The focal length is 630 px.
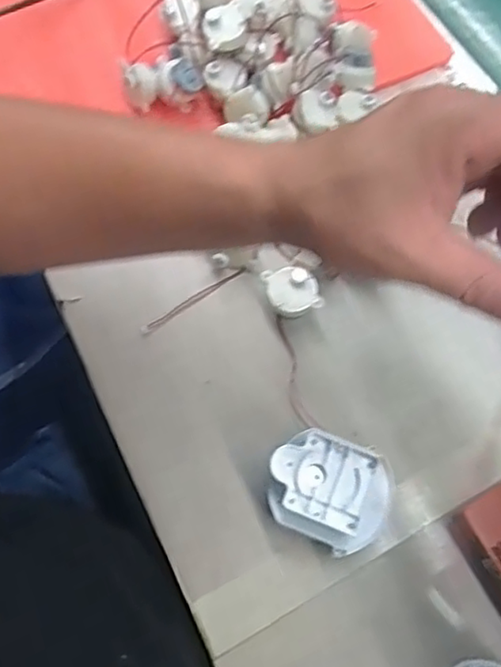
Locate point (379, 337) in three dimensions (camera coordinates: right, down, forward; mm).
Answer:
(89, 2, 427)

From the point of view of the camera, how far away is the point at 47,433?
591 mm

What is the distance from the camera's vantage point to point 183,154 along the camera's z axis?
26.7 cm

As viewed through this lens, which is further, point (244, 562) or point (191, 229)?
point (244, 562)

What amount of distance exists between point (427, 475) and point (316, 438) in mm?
86

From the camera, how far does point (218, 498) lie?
397mm

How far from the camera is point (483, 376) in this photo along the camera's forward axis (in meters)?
0.413

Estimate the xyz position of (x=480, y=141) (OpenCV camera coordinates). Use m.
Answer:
(0.080, -0.067, 0.212)

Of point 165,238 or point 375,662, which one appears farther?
point 375,662

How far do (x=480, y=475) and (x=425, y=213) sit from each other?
0.224 m

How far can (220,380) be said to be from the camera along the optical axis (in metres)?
0.417

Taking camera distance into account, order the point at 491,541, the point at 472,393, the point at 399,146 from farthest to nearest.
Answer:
the point at 472,393, the point at 491,541, the point at 399,146

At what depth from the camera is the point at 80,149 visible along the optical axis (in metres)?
0.288

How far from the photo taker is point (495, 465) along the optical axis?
0.390 meters

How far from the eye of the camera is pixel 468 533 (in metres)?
0.370

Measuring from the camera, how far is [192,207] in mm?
274

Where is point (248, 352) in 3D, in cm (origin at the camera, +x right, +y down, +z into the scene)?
(-0.1, 1.2, 42.0)

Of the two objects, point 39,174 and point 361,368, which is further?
point 361,368

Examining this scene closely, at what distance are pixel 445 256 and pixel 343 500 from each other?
0.541ft

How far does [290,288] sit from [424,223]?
189mm

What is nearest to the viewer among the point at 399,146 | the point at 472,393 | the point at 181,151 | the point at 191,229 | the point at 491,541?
the point at 399,146

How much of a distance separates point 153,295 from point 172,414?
3.27 inches

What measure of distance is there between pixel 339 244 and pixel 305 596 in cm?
22.4
